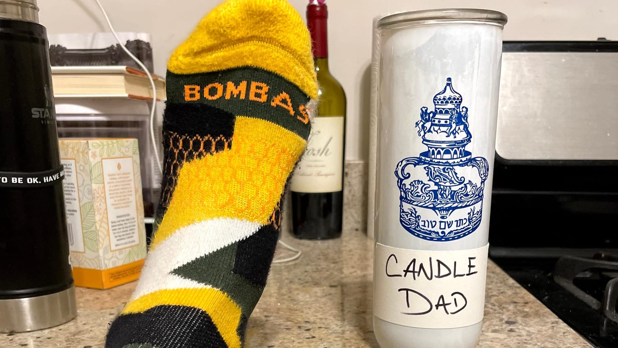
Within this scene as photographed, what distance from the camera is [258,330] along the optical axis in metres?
0.36

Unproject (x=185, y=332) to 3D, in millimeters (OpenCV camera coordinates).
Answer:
(-86, 110, 267)

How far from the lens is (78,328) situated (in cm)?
37

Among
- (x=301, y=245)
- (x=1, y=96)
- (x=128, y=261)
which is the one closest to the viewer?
(x=1, y=96)

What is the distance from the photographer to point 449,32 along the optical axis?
250 mm

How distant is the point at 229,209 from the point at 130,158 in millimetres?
198

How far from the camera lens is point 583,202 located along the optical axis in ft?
1.81

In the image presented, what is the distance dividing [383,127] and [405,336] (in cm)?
16

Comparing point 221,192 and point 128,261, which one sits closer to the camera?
point 221,192

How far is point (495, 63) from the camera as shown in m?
0.26

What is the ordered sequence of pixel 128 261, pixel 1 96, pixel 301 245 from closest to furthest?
pixel 1 96 → pixel 128 261 → pixel 301 245

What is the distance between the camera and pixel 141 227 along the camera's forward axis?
0.50 metres

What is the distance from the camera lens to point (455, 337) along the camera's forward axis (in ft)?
0.94

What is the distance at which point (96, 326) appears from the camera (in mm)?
377

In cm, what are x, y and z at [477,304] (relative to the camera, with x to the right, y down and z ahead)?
(13, 10, 30)

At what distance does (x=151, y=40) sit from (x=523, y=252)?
681 mm

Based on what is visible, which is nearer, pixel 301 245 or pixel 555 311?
pixel 555 311

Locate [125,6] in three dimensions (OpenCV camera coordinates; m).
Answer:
(-0.31, -0.29, 0.65)

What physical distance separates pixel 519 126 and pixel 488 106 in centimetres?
33

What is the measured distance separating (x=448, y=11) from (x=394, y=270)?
0.61 feet

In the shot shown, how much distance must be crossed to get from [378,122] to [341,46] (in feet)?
1.38

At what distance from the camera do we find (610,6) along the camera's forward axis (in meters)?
0.66
